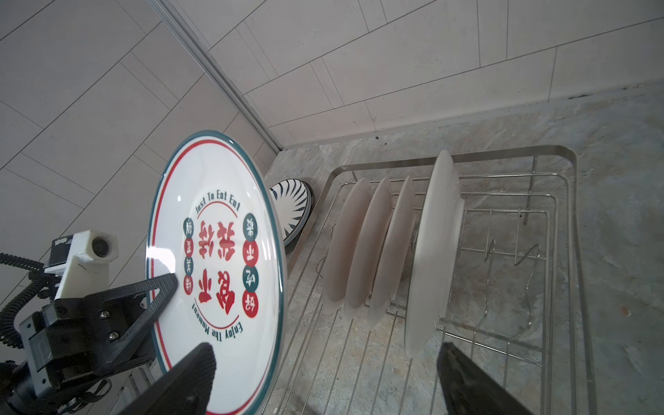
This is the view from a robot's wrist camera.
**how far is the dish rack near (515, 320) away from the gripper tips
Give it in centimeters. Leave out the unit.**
29.6

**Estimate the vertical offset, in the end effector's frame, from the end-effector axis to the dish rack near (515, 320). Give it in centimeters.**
down by 13.3

